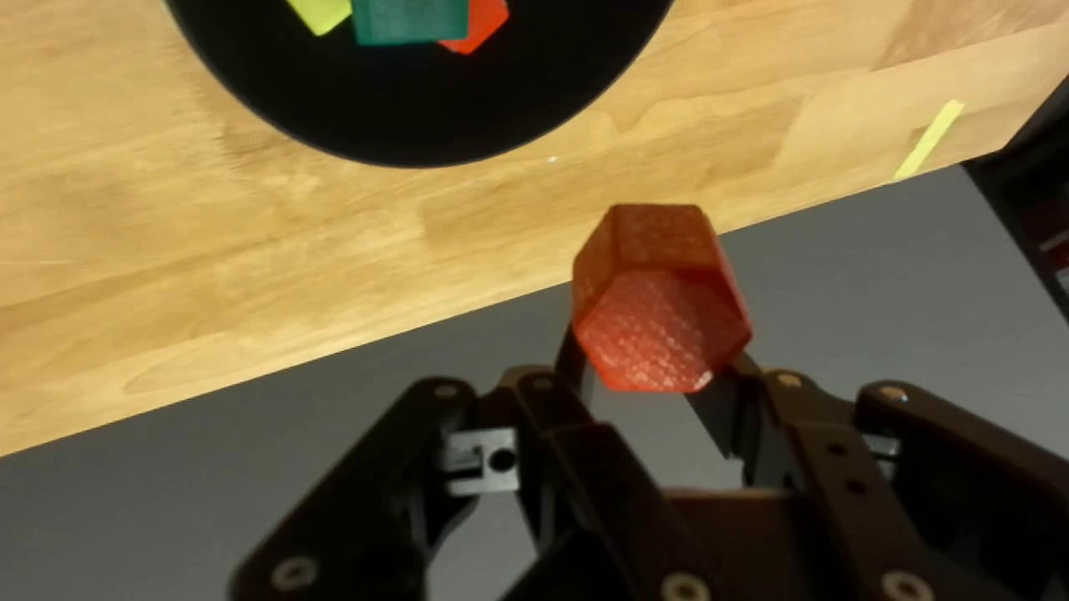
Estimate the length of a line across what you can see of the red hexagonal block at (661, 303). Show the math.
Real span ≈ 4.4 cm
Endpoints: (661, 205), (661, 392)
Span in the image = 392 − 205 = 187 px
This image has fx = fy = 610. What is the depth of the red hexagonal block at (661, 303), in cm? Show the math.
Distance from the camera = focal length × real span / span in the image = 610 × 4.4 / 187 = 14.4 cm
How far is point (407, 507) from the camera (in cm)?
9.4
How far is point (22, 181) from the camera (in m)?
0.272
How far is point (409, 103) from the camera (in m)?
0.251
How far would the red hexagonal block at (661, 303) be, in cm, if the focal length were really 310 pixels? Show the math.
Distance from the camera = focal length × real span / span in the image = 310 × 4.4 / 187 = 7.3 cm
